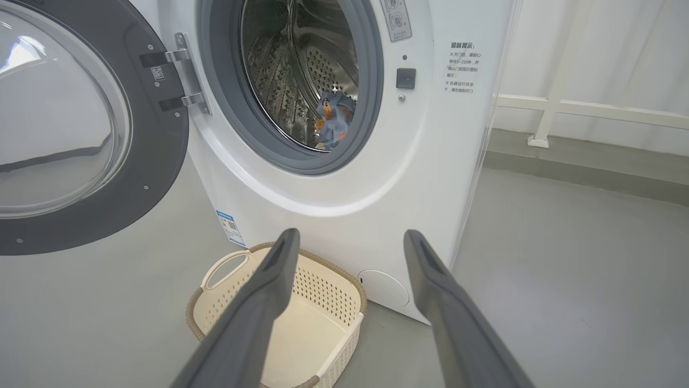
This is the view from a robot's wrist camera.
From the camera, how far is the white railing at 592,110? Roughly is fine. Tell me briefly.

36 inches, roughly.

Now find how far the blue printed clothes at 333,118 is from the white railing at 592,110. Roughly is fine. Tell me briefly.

Somewhere around 39 inches.

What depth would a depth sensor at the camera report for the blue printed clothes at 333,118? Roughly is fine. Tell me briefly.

Its depth is about 22 inches.

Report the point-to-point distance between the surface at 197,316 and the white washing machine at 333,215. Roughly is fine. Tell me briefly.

Somewhere around 12 inches.

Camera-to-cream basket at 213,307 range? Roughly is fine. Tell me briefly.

That's 20 inches.

